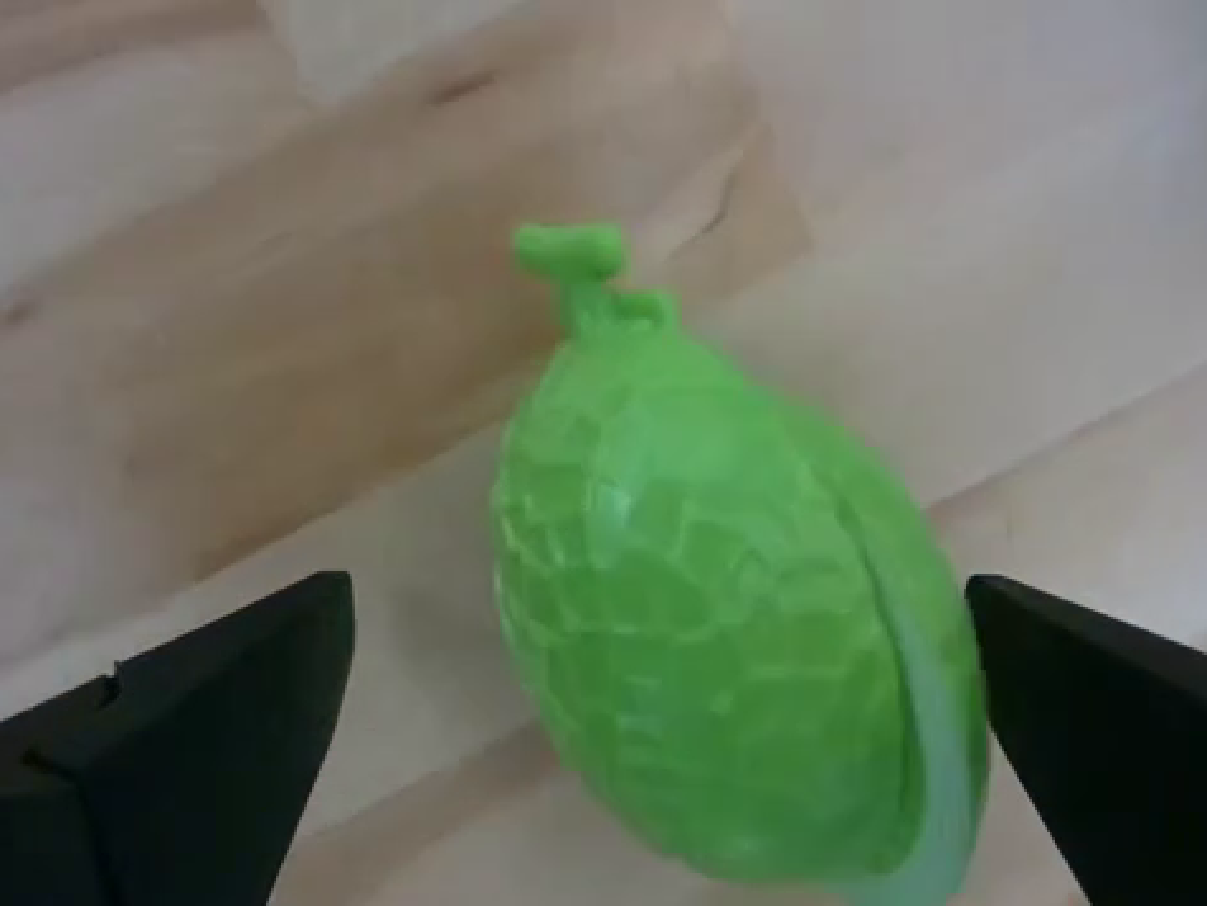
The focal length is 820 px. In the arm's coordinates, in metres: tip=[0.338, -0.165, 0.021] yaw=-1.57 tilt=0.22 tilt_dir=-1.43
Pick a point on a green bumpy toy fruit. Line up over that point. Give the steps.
Green bumpy toy fruit: pixel (736, 620)
Where the gripper would land: (663, 609)
Error right in the image ≈ 0.001 m
Error up in the image ≈ 0.011 m
Image right, in the arm's axes = (cos(yaw), sin(yaw)) = (cos(-1.57), sin(-1.57)) = (0.001, -1.000)
Image up, in the arm's axes = (-sin(yaw), cos(yaw)) = (1.000, 0.001)
Move = error right × image right + error up × image up = 0.001 × (0.001, -1.000) + 0.011 × (1.000, 0.001) = (0.011, -0.001) m
New position = tip + move = (0.338, -0.165) + (0.011, -0.001) = (0.349, -0.166) m
Length of the move = √(0.011² + (-0.001)²) = 0.011 m
Lined up before the move (within 0.02 m)? 0.011 < 0.02, so yes
